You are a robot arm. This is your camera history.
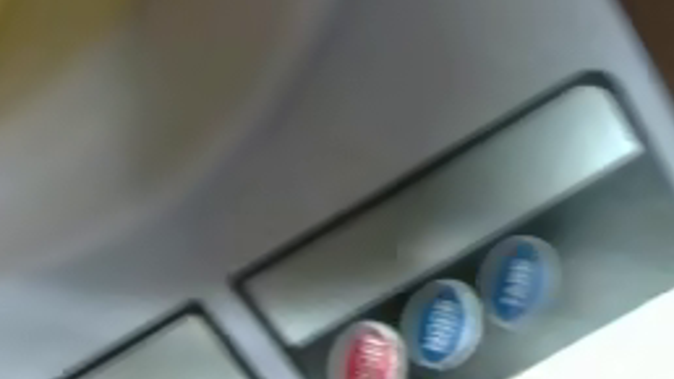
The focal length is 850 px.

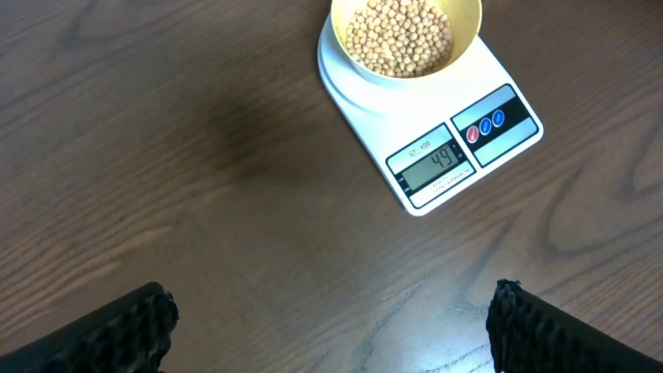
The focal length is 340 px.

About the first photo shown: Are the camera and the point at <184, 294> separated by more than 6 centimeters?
Yep
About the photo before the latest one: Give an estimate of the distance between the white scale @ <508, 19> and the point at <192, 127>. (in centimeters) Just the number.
4.9
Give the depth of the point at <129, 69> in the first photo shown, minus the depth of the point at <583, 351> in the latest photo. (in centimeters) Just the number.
6.2
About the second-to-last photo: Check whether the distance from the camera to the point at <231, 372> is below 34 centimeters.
Yep
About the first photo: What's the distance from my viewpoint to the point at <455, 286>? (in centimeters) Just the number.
13.3
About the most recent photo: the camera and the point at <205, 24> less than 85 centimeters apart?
Yep
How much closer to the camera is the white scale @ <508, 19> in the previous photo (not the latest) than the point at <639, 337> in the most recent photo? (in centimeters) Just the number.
17.2
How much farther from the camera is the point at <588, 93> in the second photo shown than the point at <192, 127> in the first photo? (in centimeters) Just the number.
20.3
